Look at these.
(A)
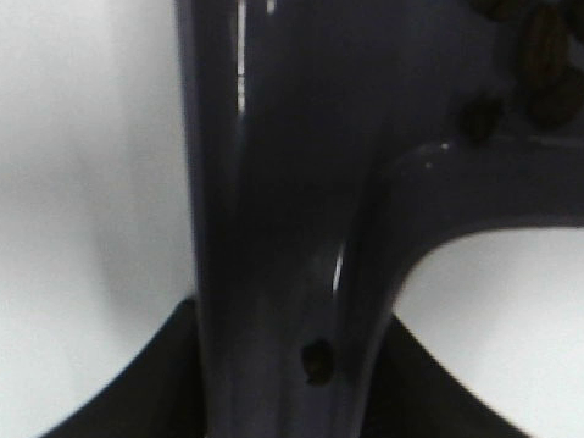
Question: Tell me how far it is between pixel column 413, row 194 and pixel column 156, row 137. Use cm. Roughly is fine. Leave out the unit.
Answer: 4

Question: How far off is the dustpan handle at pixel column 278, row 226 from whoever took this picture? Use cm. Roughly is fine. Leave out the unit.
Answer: 11

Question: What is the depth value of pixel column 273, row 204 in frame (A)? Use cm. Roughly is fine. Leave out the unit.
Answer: 11

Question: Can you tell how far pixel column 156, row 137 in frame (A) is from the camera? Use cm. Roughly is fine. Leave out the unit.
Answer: 10

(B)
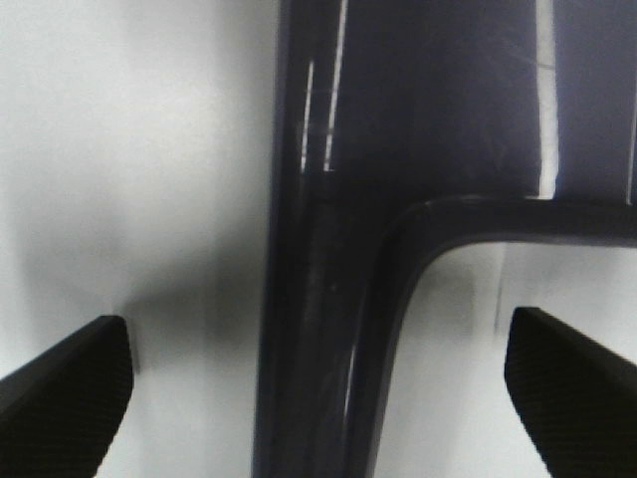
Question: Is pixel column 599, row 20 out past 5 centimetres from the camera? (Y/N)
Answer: Y

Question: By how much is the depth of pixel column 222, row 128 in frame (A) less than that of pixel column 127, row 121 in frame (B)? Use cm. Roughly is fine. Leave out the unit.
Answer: 2

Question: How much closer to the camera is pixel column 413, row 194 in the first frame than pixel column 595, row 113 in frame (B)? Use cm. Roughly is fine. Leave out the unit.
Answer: 2

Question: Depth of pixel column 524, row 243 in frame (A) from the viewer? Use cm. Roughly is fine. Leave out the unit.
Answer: 12

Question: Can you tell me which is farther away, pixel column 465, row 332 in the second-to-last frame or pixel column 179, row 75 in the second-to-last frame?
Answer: pixel column 465, row 332 in the second-to-last frame

